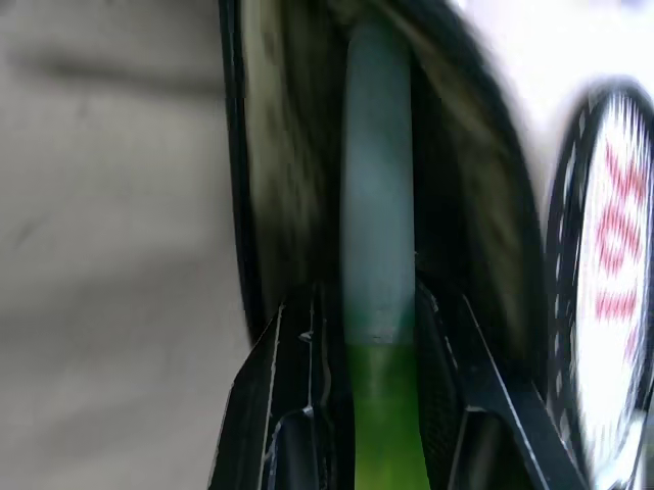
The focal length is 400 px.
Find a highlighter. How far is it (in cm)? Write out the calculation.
Location: (375, 255)
Edge pixels: (340, 256), (414, 253)
Apparent size = √((414 - 340)² + (256 - 253)²) = 74 px
True size ≈ 1.5 cm
Distance from the camera = focal length × true size / apparent size = 400 × 1.5 / 74 = 8.1 cm
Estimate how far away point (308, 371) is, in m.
0.063
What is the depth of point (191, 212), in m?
0.112
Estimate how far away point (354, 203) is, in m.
0.083
